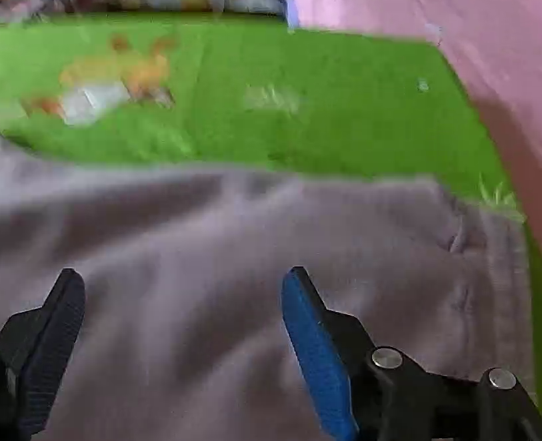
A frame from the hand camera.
Find the distance between point (264, 142) and the camera.
(1) 28 centimetres
(2) 111 centimetres
(3) 70 centimetres
(4) 44 centimetres
(1)
how far away is point (432, 263) from the camera in this shot
(1) 18 centimetres
(2) 32 centimetres
(3) 55 centimetres
(1)
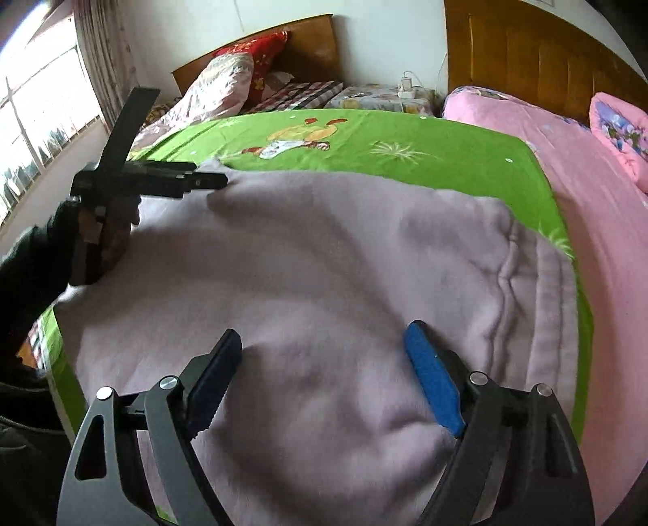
Find the distance between point (339, 333) and the camera.
(1) 8 centimetres
(2) 12 centimetres
(2)
how far away is point (366, 272) from the camera in this shot
(1) 5 centimetres
(2) 8 centimetres
(3) 24 centimetres
(4) 14 centimetres
(4)
